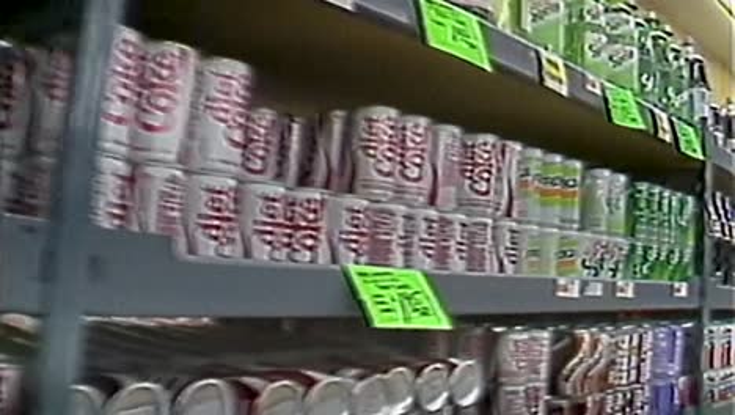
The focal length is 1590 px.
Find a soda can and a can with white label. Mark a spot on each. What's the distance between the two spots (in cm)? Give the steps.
Soda can: pixel (121, 91), depth ≈ 164.3 cm
Can with white label: pixel (164, 101), depth ≈ 169.5 cm
Gap across the image ≈ 3.8 cm
Depth gap = 169.5 - 164.3 = 5.2 cm
Straight-line distance = √(gap across the image² + depth gap²) = √(3.8² + 5.2²) = 6.4 cm
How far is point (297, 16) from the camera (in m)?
2.046
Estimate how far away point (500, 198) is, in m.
2.353
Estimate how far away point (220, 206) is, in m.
1.747
